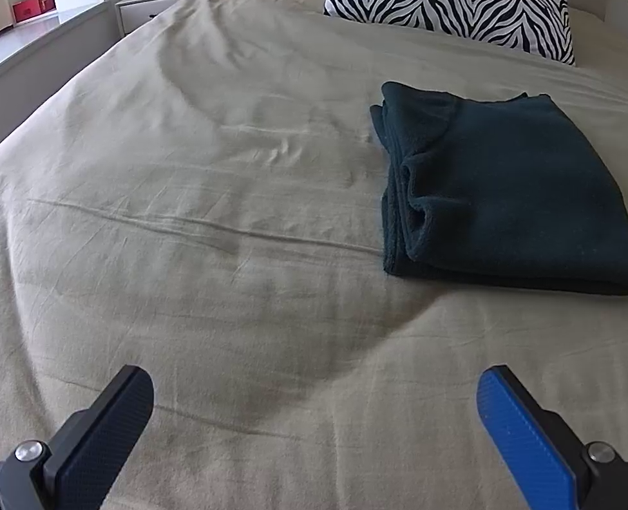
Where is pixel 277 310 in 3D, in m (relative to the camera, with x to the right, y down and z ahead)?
(-0.021, 0.032, 0.227)

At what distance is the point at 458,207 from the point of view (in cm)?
25.5

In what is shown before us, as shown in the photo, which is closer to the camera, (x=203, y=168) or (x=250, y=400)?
(x=250, y=400)

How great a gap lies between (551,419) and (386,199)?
0.234 m

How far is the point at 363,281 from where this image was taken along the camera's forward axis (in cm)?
24.3

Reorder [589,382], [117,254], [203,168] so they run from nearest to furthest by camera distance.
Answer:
[589,382]
[117,254]
[203,168]

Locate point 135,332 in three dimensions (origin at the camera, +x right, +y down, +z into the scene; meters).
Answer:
(-0.105, 0.046, 0.212)

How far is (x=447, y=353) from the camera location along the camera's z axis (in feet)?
0.688

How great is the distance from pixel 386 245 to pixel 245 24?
1.917ft

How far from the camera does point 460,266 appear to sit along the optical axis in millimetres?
234

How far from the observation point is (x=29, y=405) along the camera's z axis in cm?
17.4

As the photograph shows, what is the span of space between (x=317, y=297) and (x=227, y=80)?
0.339 meters

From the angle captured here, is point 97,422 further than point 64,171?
No

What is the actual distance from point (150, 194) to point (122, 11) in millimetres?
1627

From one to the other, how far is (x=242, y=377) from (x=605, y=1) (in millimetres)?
2251

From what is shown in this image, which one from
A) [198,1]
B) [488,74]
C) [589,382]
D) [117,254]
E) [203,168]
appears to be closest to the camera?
[589,382]

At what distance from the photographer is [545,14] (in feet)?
2.011

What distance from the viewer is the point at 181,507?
0.492 feet

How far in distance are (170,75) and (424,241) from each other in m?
0.401

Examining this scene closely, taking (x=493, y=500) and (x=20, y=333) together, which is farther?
(x=20, y=333)

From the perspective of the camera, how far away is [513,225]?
0.256m

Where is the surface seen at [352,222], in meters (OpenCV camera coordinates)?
(0.027, -0.023, 0.277)

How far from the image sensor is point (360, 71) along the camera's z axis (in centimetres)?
47.1
